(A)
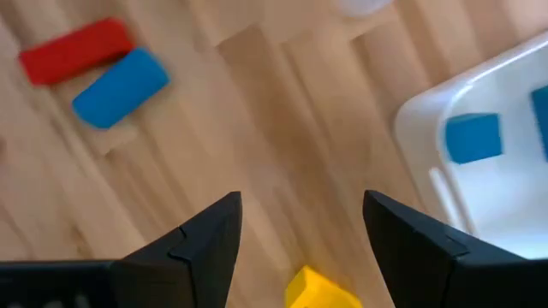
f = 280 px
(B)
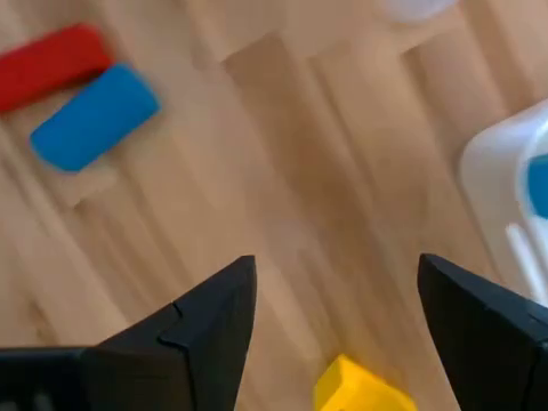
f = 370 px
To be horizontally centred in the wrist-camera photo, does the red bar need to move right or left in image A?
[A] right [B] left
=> A
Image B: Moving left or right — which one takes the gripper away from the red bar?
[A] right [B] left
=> A
